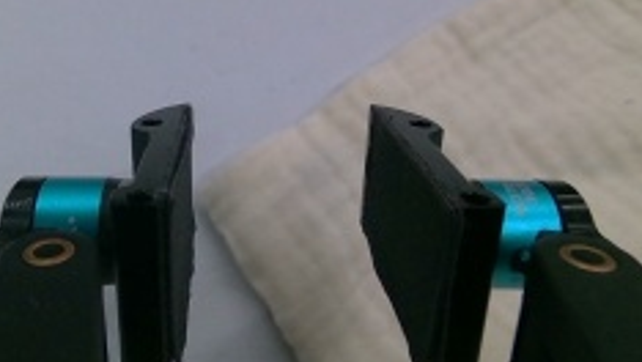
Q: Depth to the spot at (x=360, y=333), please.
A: That's 5 in.
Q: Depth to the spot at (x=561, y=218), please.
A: That's 3 in.
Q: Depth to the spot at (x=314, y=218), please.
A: That's 6 in.
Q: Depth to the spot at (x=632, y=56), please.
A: That's 7 in.
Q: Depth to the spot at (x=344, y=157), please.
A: That's 6 in.
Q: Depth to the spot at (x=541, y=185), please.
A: That's 4 in.
